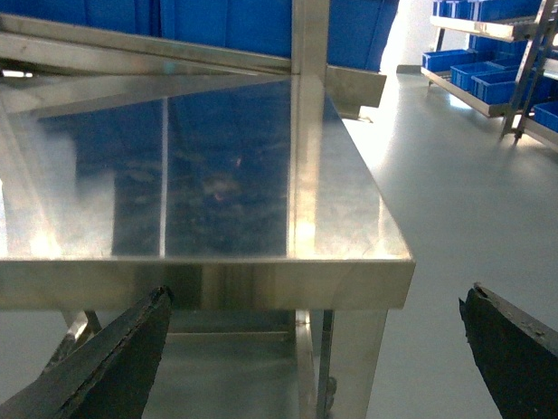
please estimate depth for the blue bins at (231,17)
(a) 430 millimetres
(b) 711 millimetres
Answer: b
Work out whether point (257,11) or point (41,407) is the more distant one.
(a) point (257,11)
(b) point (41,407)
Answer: a
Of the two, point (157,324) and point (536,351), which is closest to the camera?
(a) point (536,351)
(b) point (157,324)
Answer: a
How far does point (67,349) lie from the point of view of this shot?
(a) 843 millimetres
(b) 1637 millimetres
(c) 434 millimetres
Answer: a
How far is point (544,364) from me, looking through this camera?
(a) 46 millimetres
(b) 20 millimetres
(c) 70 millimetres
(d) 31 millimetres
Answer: c
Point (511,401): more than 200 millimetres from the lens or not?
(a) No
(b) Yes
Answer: a
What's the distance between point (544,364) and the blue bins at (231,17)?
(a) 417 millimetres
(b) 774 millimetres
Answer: b
